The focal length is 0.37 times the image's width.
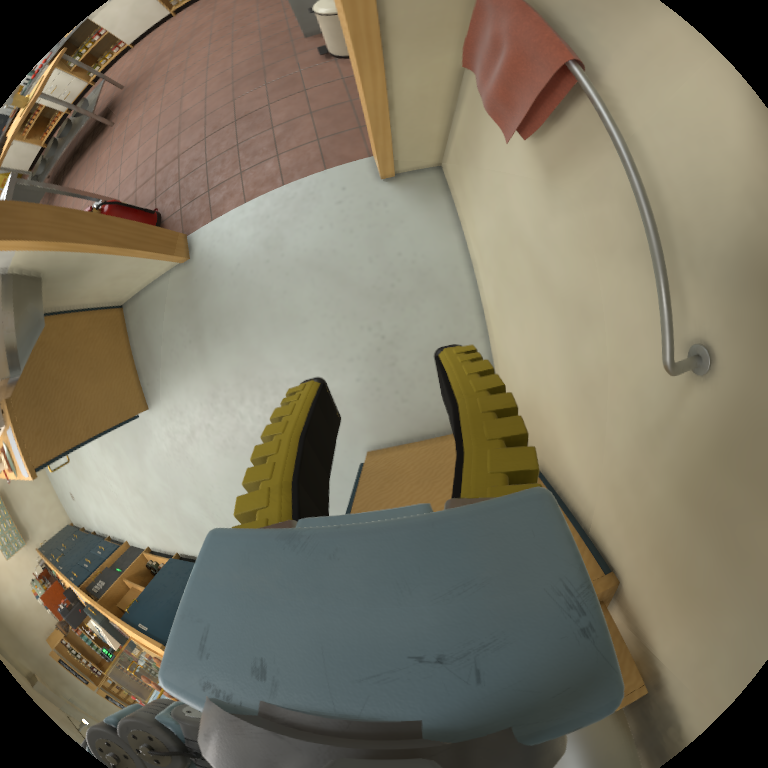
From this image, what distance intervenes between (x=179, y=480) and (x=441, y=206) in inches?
82.86

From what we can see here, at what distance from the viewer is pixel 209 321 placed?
46.05 inches

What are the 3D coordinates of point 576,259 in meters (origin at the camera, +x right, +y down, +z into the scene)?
(0.332, -0.214, 0.380)

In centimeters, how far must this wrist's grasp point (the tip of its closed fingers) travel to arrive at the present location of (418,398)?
106.0

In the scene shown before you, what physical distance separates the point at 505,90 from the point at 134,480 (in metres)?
2.723

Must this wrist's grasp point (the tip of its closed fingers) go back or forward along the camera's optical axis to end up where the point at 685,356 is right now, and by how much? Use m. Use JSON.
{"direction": "forward", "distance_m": 0.055}

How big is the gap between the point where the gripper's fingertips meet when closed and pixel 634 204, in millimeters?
384

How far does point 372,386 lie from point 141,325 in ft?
4.582

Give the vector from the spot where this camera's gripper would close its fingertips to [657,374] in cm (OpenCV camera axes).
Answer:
(36.2, -1.6, 11.3)

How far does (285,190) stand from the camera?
1002 mm

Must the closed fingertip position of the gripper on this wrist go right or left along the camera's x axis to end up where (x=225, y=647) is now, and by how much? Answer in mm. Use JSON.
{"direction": "left", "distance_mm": 28}

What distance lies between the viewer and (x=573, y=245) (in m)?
0.373

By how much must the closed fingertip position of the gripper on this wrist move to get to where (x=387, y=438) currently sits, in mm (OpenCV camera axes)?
(15, 237, 1103)

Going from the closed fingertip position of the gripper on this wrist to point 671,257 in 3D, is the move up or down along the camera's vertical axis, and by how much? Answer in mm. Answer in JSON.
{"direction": "up", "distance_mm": 146}

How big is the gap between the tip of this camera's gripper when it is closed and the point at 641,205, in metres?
0.284

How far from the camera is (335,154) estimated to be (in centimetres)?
94.8

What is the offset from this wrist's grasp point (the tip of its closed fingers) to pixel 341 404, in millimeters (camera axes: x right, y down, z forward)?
(-184, 85, 1079)

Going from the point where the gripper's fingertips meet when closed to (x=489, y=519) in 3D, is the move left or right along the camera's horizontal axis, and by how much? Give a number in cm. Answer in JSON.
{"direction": "right", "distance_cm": 1.8}

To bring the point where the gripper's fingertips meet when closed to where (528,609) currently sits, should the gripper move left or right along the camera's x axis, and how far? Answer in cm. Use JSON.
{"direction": "right", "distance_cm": 2.0}

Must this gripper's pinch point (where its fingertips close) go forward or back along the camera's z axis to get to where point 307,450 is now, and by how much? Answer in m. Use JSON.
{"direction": "back", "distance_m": 0.040}
